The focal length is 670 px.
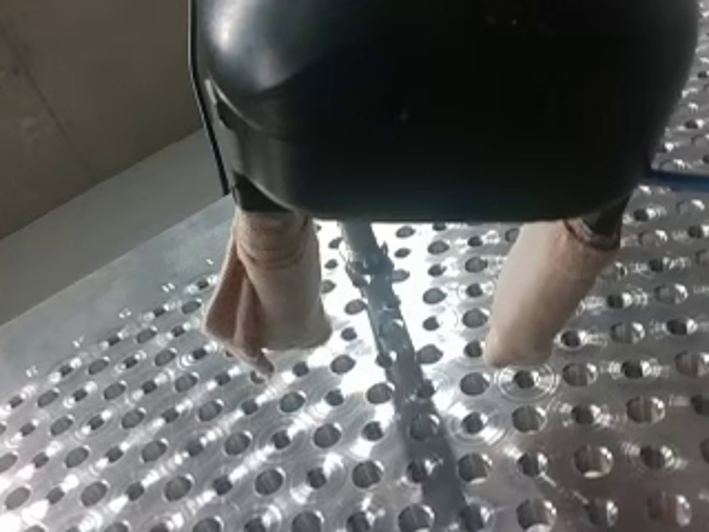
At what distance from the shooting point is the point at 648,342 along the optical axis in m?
0.182

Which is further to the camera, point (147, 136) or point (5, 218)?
point (147, 136)

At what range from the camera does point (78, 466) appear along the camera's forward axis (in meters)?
0.211

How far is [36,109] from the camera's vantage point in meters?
2.205

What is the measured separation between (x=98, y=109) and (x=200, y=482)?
2359 millimetres

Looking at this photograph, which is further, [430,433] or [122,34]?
[122,34]

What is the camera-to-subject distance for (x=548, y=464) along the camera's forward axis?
0.160 metres

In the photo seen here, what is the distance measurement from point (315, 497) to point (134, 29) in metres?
2.441

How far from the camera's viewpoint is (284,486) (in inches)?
7.08

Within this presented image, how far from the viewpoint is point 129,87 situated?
2.374m

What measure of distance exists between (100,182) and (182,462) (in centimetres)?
236.5

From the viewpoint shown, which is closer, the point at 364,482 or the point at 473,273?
the point at 364,482

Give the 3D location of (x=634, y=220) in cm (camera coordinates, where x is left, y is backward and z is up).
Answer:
(-9.4, -22.6, 1.5)

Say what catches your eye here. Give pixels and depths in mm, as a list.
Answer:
- slim metal post (382,309): 229 mm

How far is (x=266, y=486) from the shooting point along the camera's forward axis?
0.596 feet

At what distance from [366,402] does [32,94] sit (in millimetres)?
2313

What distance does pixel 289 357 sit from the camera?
223mm

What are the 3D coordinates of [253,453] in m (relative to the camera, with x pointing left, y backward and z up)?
(0.029, -0.193, -0.054)
